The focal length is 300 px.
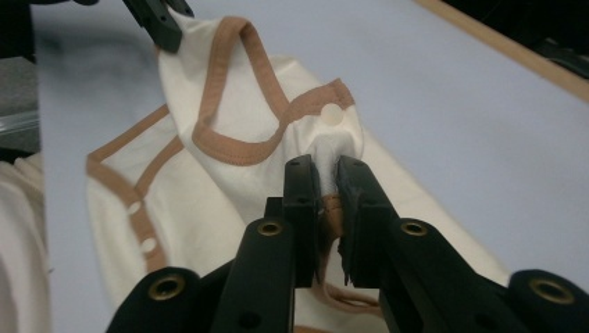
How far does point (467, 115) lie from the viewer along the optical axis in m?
0.294

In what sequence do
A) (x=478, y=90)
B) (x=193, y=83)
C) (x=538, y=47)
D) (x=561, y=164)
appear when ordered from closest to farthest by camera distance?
1. (x=193, y=83)
2. (x=561, y=164)
3. (x=478, y=90)
4. (x=538, y=47)

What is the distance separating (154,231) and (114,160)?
7.6 centimetres

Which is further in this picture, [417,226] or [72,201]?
[72,201]

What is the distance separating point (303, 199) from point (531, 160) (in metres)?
0.274

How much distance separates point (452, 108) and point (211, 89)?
0.240 meters

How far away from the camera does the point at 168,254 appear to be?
180 millimetres

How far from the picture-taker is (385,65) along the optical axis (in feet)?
1.122

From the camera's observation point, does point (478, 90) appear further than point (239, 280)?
Yes

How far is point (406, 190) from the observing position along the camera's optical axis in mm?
229

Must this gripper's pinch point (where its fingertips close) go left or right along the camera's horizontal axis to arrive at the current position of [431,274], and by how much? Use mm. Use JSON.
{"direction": "right", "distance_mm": 17}

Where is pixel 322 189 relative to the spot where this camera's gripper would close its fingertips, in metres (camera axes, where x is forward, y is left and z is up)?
(-0.015, 0.000, -0.001)

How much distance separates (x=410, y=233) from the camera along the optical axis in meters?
0.068

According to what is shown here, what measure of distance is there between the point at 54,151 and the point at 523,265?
344 millimetres

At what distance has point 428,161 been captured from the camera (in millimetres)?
250

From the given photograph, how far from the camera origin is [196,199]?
209 mm

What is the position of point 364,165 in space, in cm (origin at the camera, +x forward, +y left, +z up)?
(9.6, -2.2, 0.0)

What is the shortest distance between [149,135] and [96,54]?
0.146 m

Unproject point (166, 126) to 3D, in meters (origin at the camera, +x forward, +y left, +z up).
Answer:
(0.252, 0.107, 0.033)

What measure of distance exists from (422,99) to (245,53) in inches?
8.14

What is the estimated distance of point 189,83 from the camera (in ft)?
0.576

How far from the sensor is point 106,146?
0.234 m

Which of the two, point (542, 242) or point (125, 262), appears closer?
point (125, 262)

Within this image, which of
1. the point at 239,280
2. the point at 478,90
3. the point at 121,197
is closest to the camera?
the point at 239,280

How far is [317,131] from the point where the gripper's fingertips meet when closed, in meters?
0.021

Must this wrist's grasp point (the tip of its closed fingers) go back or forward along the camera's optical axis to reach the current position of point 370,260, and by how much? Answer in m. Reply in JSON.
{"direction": "back", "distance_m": 0.035}

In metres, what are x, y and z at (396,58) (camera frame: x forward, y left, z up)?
(0.353, -0.120, 0.126)
